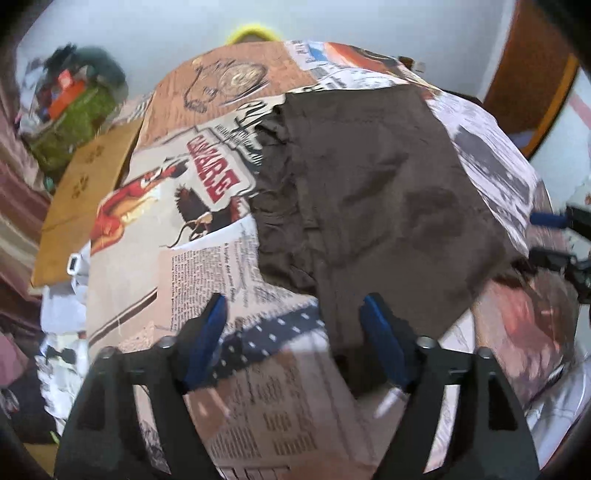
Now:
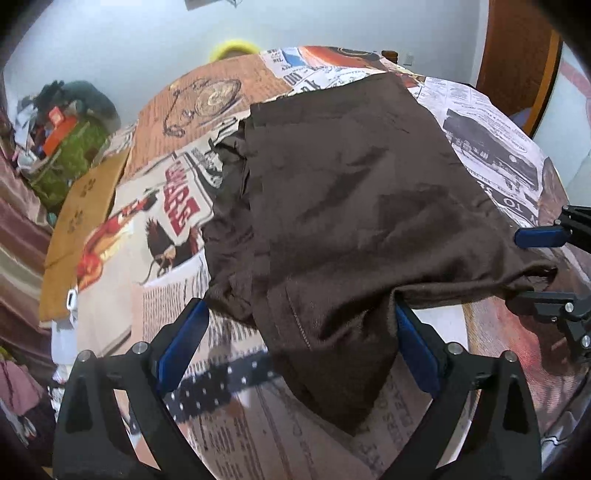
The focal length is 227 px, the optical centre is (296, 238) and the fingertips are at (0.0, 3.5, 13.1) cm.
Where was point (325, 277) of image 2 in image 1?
[370, 255]
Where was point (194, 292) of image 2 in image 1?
[238, 255]
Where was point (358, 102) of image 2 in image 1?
[386, 110]
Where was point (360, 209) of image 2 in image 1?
[392, 201]
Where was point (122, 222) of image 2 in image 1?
[146, 186]
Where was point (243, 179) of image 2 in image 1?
[283, 162]
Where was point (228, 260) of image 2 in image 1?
[277, 230]
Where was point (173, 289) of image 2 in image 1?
[211, 252]
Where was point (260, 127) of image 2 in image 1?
[300, 117]
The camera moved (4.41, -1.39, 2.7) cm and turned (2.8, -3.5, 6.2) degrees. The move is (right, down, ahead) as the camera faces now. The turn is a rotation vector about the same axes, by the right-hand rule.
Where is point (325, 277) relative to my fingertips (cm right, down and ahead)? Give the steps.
Same point in image 1: (370, 255)
Lens distortion: small
Without the rotation = (370, 255) rotated by (-2.8, 3.5, -6.2) degrees = (388, 258)
Shift in x = 388 - 325 = 63 px
Pixels from centre = 388 - 296 = 92 px
Depth = (focal length * move right - pixels from centre * move ahead) / shift = (227 * 4.41 - 92 * 2.7) / 63 = (1001.07 - 248.4) / 63 = 752.67 / 63 = 11.9 cm
Right of the camera = (x - centre x) * depth / focal length = (325 - 296) * 11.9 / 227 = 1.5 cm
Down from the camera = (y - centre y) * depth / focal length = (277 - 238) * 11.9 / 227 = 2.0 cm
From the fingertips = (right, down, depth) - fingertips = (1.5, 2.0, 11.9) - (0.0, 3.5, 13.1) = (1.5, -1.5, -1.2) cm
Would closing now pinch that exact spot? maybe
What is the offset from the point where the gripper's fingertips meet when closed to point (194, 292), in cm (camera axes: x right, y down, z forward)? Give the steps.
Same point in image 1: (238, 255)
Lens distortion: too large to triangulate
Depth by eye ≈ 16.0 cm
Right of the camera ≈ -7.9 cm
Down from the camera ≈ 4.2 cm
From the fingertips = (right, down, depth) - fingertips = (-7.9, 4.2, 16.0) - (0.0, 3.5, 13.1) = (-7.9, 0.7, 2.9) cm
Would closing now pinch that exact spot? no
